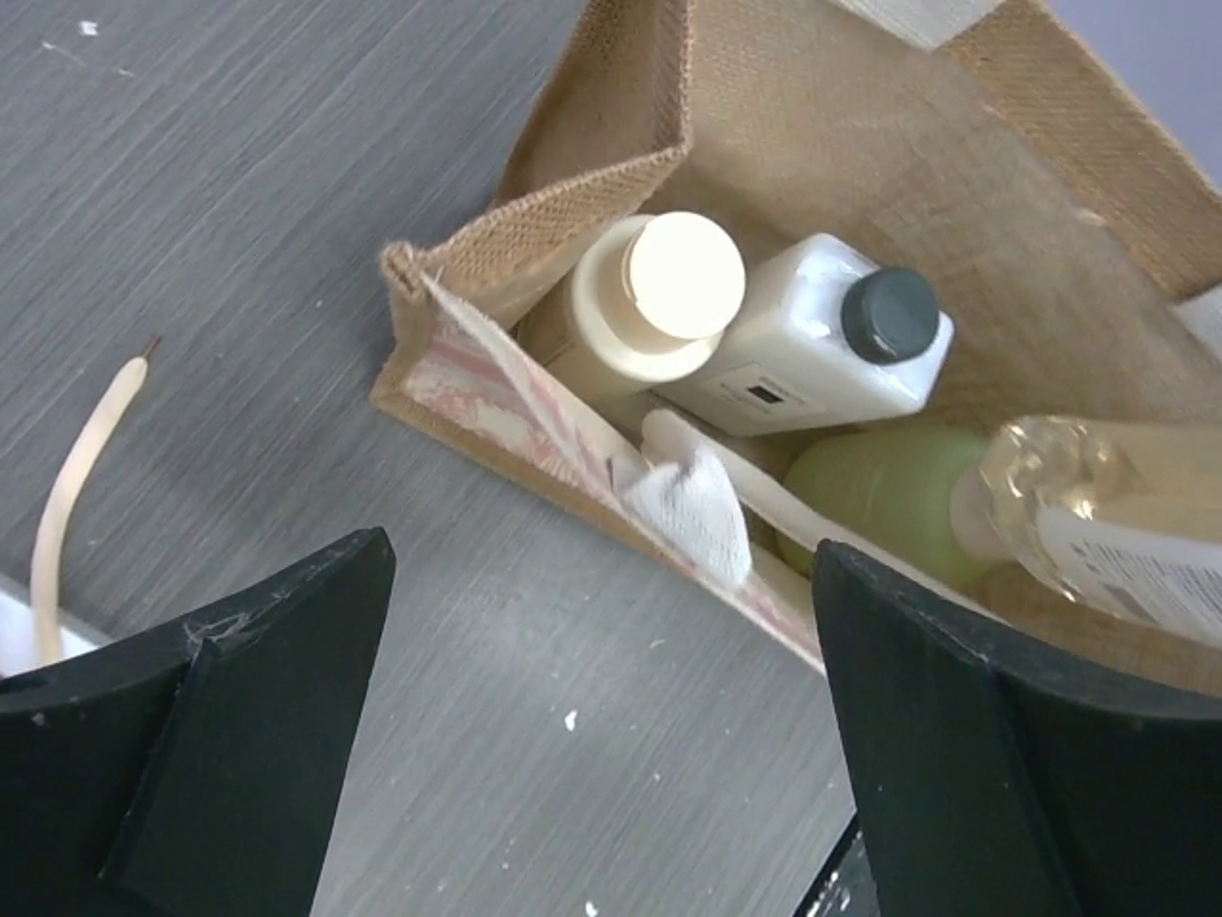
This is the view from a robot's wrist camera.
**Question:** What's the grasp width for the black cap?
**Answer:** 4 cm

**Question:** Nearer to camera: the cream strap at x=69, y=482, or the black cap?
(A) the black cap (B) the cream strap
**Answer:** A

